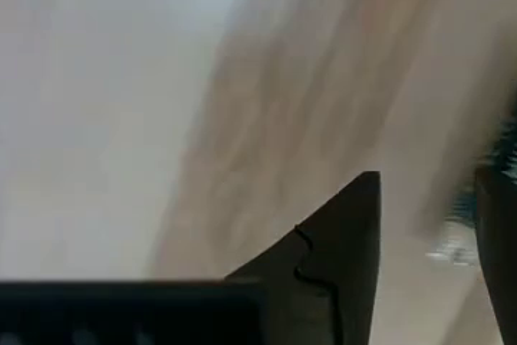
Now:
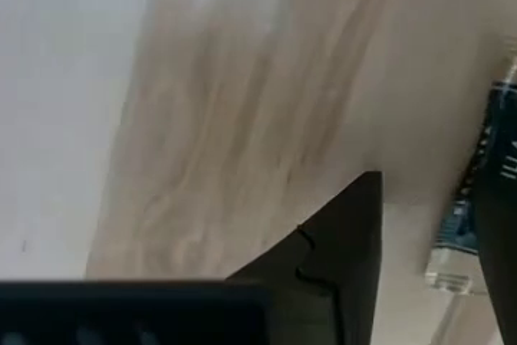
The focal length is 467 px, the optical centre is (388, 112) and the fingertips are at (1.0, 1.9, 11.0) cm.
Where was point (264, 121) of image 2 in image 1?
[319, 117]
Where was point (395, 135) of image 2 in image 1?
[431, 123]
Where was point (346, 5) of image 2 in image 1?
[397, 20]
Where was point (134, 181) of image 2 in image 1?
[203, 170]
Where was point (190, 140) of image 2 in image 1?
[254, 133]
